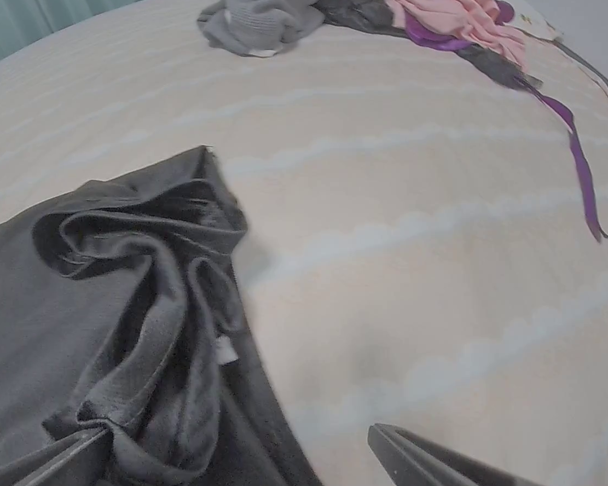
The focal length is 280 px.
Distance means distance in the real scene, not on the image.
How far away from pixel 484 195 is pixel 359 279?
0.116 meters

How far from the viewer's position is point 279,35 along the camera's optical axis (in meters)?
0.283

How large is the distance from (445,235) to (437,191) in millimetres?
34

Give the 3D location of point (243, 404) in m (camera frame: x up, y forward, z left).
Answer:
(-0.061, 0.095, 0.021)

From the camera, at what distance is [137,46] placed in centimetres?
36.0

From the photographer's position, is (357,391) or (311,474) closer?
(311,474)

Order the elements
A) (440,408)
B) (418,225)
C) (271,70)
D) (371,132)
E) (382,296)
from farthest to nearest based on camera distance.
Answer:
1. (271,70)
2. (371,132)
3. (418,225)
4. (382,296)
5. (440,408)

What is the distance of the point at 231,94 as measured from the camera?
0.238m

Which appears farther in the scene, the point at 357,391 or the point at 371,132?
the point at 371,132

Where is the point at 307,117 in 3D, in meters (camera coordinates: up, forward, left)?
(0.096, 0.218, -0.006)

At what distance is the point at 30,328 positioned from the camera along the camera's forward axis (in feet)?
0.281

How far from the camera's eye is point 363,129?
0.213m

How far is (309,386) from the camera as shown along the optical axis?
0.108 meters

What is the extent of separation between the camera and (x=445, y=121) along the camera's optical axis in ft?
0.768

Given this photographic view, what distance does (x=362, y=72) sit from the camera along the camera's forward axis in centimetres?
27.8

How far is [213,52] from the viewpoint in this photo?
0.310m

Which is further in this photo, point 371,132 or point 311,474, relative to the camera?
point 371,132

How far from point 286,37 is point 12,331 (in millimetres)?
392

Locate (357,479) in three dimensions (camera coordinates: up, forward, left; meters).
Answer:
(-0.088, 0.087, -0.026)

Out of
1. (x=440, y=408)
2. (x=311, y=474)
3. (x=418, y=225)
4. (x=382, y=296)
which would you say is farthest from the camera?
(x=418, y=225)

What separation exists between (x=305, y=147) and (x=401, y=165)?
6.4 centimetres

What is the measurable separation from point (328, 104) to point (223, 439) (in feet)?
0.791

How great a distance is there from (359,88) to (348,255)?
184 millimetres
